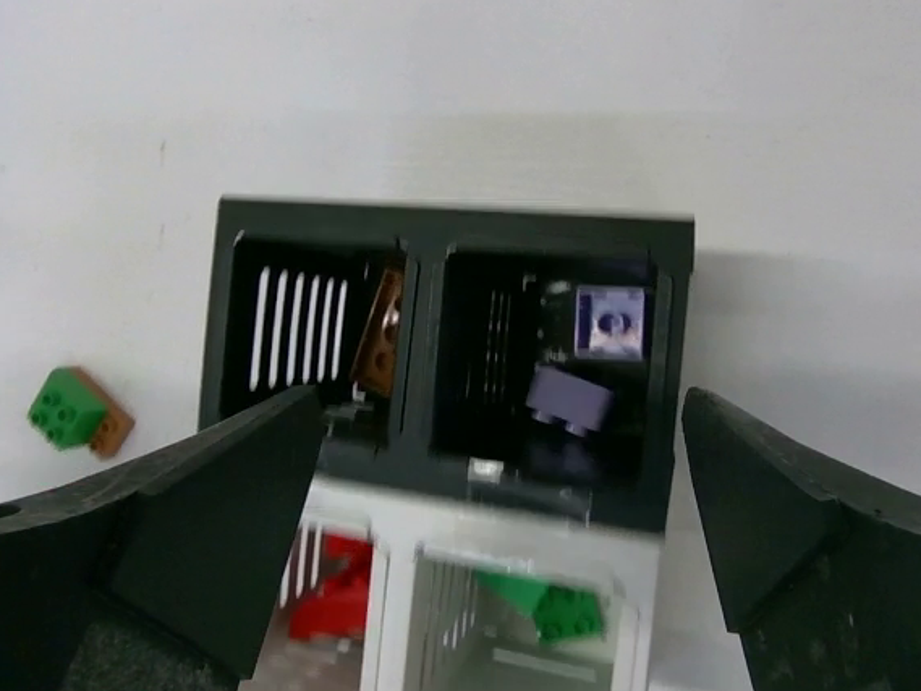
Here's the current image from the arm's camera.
The TCP must translate sideways to align with the green lego at <65, 411>, by 11.3 in left.
The green lego at <65, 411> is at a depth of 15.8 in.
